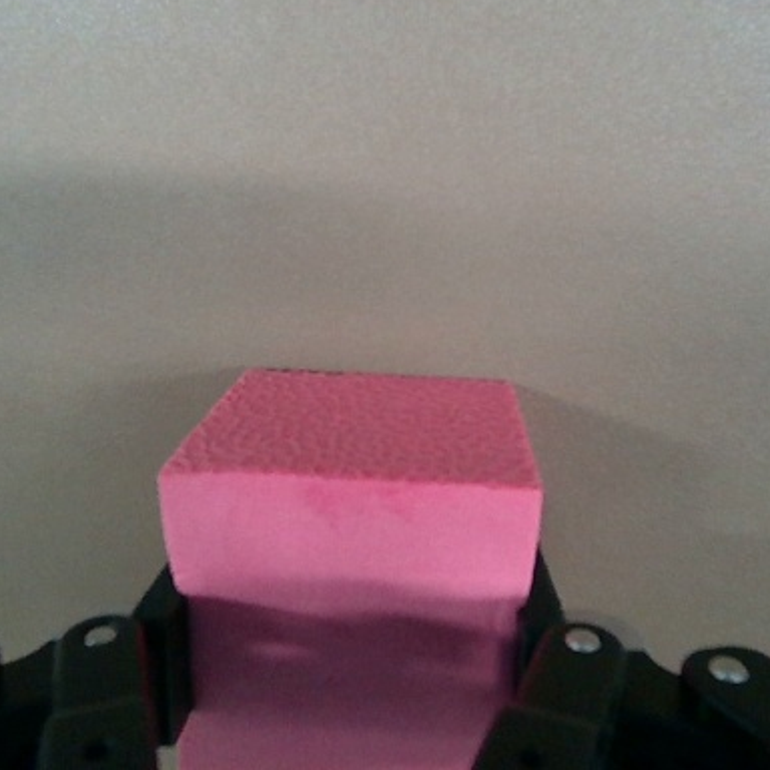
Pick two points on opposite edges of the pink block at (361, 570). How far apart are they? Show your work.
Physical span ≈ 5.7 cm
Edge pixels: (173, 570), (530, 570)
Span in the image = 530 − 173 = 357 px
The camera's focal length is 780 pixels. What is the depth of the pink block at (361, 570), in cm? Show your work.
Distance from the camera = focal length × physical span ÷ span in the image = 780 × 5.7 ÷ 357 = 12.5 cm
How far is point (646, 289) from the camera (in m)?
0.17
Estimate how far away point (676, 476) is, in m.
0.17
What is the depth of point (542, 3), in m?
0.15
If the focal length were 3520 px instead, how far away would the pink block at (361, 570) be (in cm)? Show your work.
Distance from the camera = focal length × physical span ÷ span in the image = 3520 × 5.7 ÷ 357 = 56.2 cm
